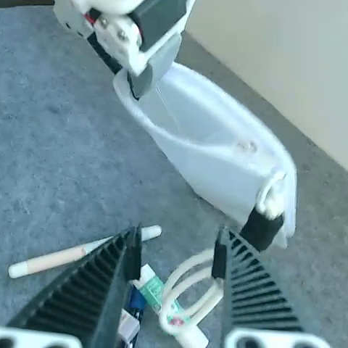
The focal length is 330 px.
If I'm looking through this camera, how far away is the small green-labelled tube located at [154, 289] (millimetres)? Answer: 268 mm
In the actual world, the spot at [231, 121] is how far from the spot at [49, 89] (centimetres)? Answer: 33.6 cm
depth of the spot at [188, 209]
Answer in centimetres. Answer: 36.9 cm
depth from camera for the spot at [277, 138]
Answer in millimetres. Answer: 504 mm
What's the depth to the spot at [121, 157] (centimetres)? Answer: 39.6 cm
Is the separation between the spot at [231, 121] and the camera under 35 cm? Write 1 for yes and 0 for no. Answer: 1
